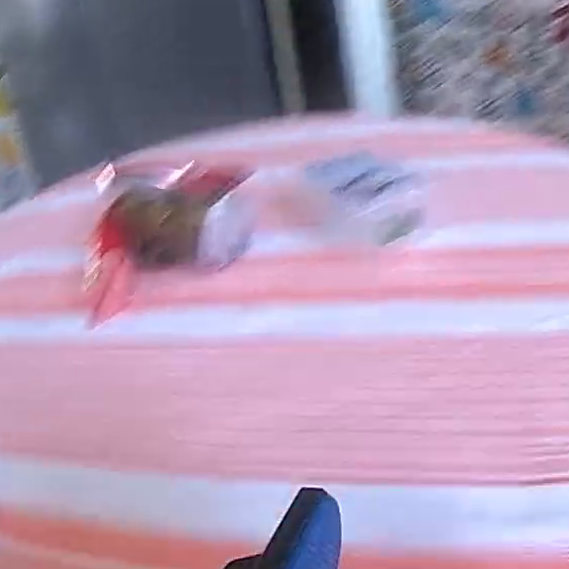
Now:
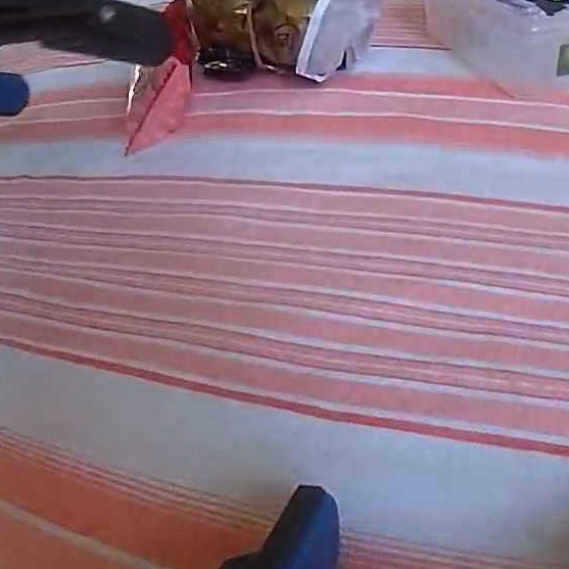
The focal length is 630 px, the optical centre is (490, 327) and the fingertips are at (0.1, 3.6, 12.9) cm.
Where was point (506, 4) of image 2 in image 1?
[344, 195]
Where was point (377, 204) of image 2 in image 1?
[267, 345]
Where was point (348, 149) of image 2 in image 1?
[246, 311]
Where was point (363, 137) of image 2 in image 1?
[254, 302]
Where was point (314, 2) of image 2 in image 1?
[211, 207]
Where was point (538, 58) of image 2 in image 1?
[365, 234]
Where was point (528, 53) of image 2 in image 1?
[363, 229]
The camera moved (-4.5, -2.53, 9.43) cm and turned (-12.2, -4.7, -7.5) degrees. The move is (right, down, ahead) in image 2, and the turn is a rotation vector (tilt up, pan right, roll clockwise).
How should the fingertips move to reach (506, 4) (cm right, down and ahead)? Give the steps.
In image 1: (344, 195)
Lens distortion: too large to triangulate
Depth by eye ≈ 22.0 cm
Right of the camera ≈ 0.6 cm
Down from the camera ≈ -12.5 cm
From the fingertips = (right, down, depth) - fingertips = (0.6, -12.5, 22.0) - (0.1, 3.6, 12.9) = (0.5, -16.1, 9.1) cm
Would the fingertips close on that exact spot? no
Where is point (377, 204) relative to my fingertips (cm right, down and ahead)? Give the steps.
In image 1: (267, 345)
Lens distortion: too large to triangulate
Depth by eye ≈ 18.4 cm
Right of the camera = (x - centre x) · depth / focal length = (377 - 490) · 18.4 / 630 = -3.3 cm
Down from the camera = (y - centre y) · depth / focal length = (204 - 327) · 18.4 / 630 = -3.6 cm
From the fingertips = (right, down, depth) - fingertips = (-3.3, -3.6, 18.4) - (0.1, 3.6, 12.9) = (-3.4, -7.2, 5.5) cm
Would the fingertips close on that exact spot? no
